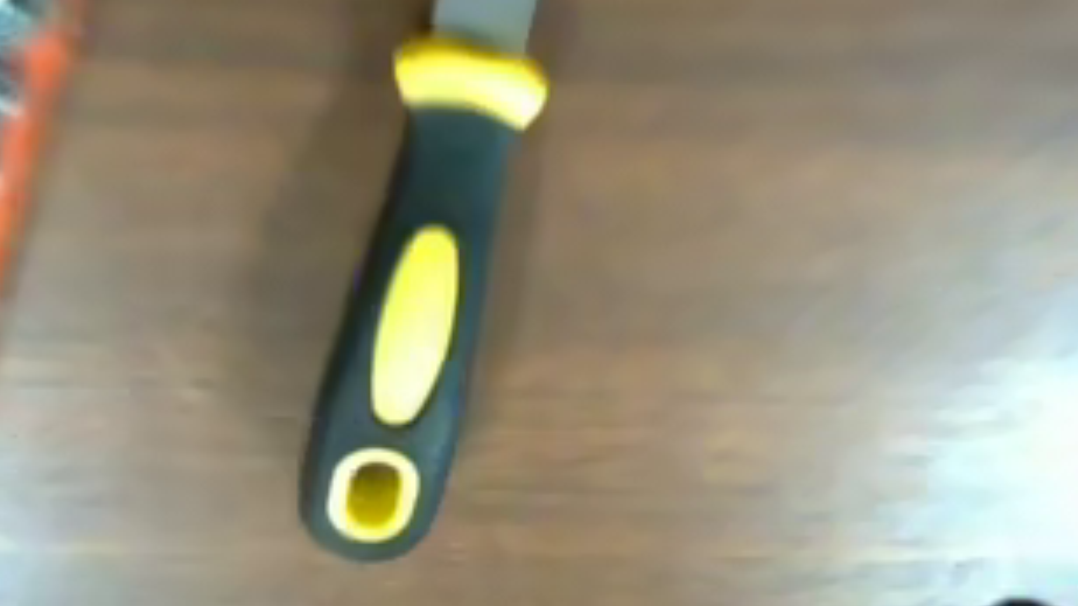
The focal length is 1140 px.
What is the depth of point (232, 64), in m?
0.20
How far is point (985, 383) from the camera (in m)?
0.23
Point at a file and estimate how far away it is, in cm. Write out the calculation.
Pixel: (435, 299)
Opposite edges: (395, 75), (542, 109)
Apparent span = √((542 − 395)² + (109 − 75)²) = 151 px
Physical span ≈ 2.5 cm
Depth = focal length × physical span ÷ apparent span = 1140 × 2.5 ÷ 151 = 18.9 cm
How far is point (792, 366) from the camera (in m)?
0.23
